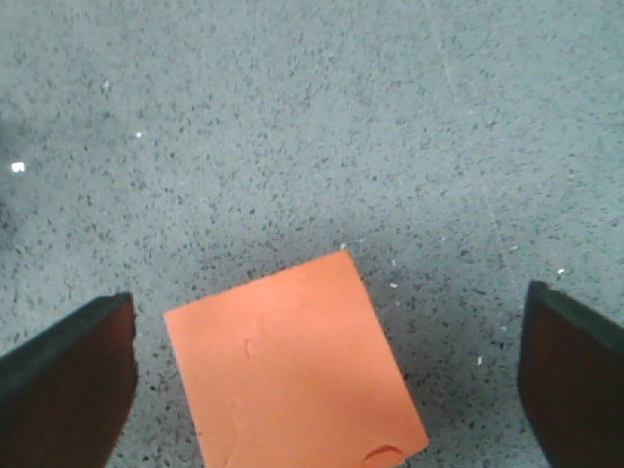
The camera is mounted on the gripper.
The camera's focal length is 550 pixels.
[INFO] the spot at pixel (451,70) depth from viewpoint: 28.0 cm
[INFO] the spot at pixel (378,116) to the spot at pixel (587,54) dist: 12.3 cm
[INFO] the spot at pixel (587,54)-the spot at pixel (78,235) closer to camera: The spot at pixel (78,235)
[INFO] closest to lens, the spot at pixel (222,346) or the spot at pixel (378,116): The spot at pixel (222,346)
[INFO] estimated depth of the spot at pixel (196,415): 15.2 cm
[INFO] camera depth of the spot at pixel (257,7): 28.6 cm
[INFO] the spot at pixel (222,346) to the spot at pixel (257,7) straight line: 19.6 cm
